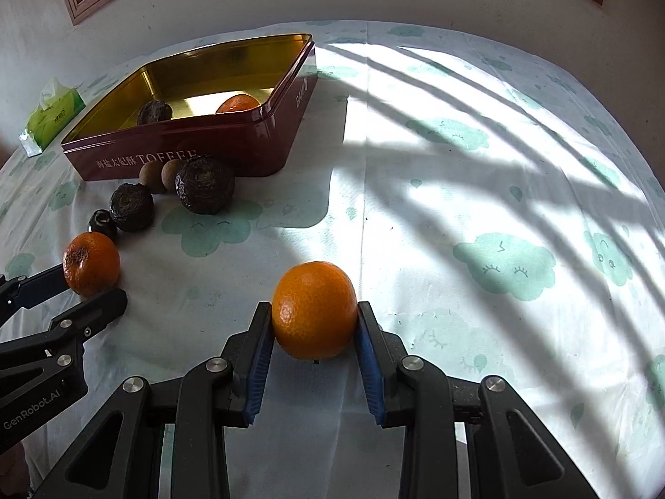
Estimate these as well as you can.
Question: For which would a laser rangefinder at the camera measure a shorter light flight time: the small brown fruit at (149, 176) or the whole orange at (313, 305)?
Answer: the whole orange

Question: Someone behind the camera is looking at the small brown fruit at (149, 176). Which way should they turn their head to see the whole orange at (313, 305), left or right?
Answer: right

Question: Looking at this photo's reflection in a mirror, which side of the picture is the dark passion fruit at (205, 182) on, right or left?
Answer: right

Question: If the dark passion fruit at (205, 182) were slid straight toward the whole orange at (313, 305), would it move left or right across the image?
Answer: right

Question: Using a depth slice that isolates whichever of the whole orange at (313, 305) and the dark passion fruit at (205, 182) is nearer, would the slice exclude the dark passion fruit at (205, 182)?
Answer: yes

